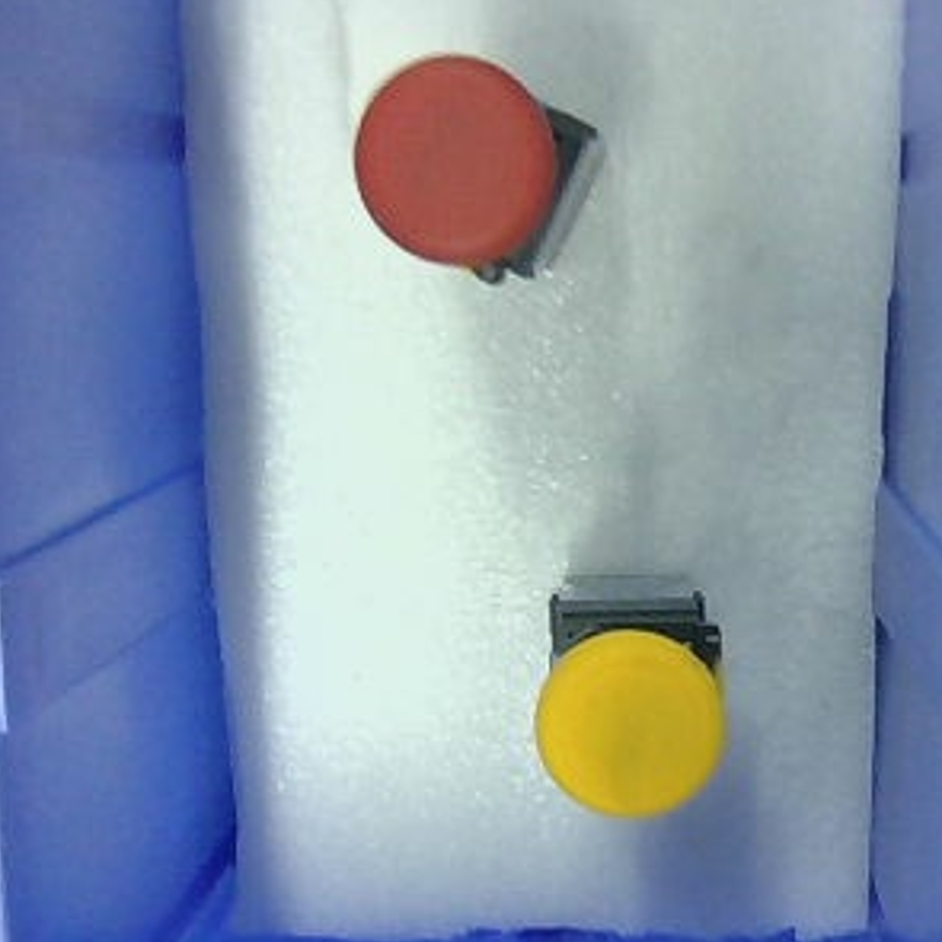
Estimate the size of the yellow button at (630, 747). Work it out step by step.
Actual size ≈ 3.8 cm
Edges: (630, 630), (630, 815)
Size in the image = 815 − 630 = 185 px
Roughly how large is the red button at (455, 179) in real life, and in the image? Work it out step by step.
Actual size ≈ 3.9 cm
Edges: (455, 55), (455, 263)
Size in the image = 263 − 55 = 208 px
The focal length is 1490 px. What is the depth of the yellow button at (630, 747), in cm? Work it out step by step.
Depth = focal length × actual size ÷ size in the image = 1490 × 3.8 ÷ 185 = 30.6 cm
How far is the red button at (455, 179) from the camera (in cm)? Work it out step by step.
Depth = focal length × actual size ÷ size in the image = 1490 × 3.9 ÷ 208 = 27.9 cm
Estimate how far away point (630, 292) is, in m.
0.368
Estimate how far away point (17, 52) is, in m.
0.290
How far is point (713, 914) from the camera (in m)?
0.398
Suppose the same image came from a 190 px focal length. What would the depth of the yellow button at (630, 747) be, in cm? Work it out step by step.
Depth = focal length × actual size ÷ size in the image = 190 × 3.8 ÷ 185 = 3.9 cm
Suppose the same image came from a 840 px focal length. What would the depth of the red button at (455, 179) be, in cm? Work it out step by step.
Depth = focal length × actual size ÷ size in the image = 840 × 3.9 ÷ 208 = 15.8 cm
